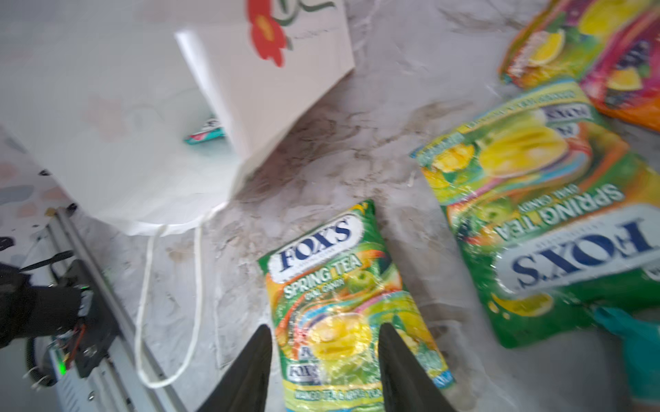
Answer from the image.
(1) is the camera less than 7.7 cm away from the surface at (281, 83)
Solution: No.
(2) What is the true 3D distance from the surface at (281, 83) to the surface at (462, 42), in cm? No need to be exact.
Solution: Around 24 cm.
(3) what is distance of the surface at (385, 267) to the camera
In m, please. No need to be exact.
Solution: Around 0.19 m.
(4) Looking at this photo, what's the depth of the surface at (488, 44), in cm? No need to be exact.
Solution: Around 25 cm.
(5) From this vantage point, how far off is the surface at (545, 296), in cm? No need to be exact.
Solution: Around 16 cm.
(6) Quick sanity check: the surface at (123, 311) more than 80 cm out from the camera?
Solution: No.
